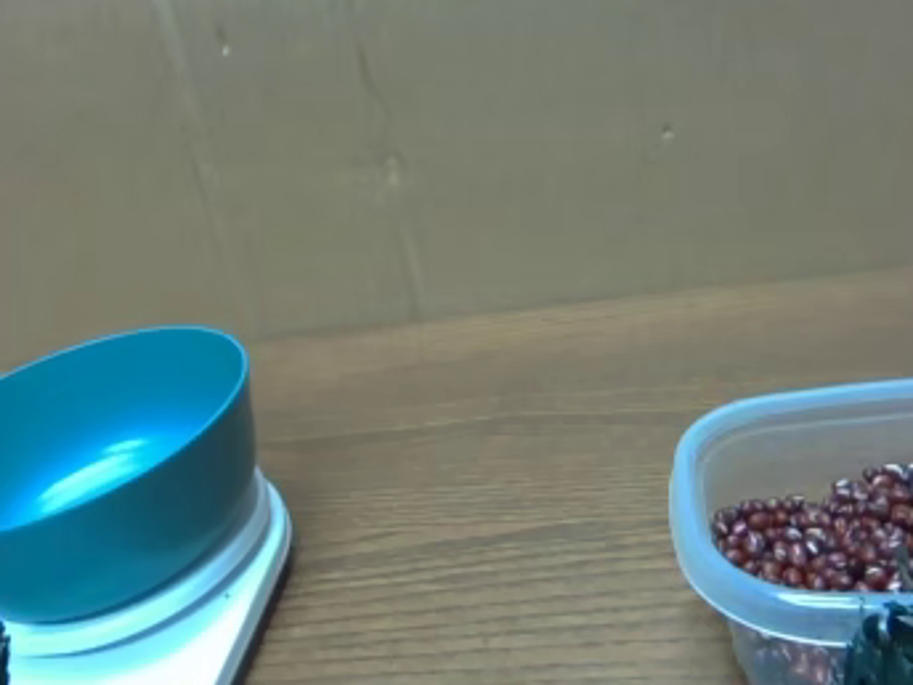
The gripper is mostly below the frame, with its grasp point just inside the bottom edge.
Robot, how far forward along the gripper's pointing direction is the blue bowl at 67,513 from your fingertips in centimeters? Roughly is fine. Write numbers in words. eighteen centimetres
What is the depth value of the white scale at 126,678 in centimeters? Roughly is fine. Write numbers in words. thirty-four centimetres
Say the move that gets the fingers lined up with the white scale at 126,678. Measure in centimeters. Roughly is fine. Write numbers in words. twelve centimetres to the left, then nineteen centimetres down
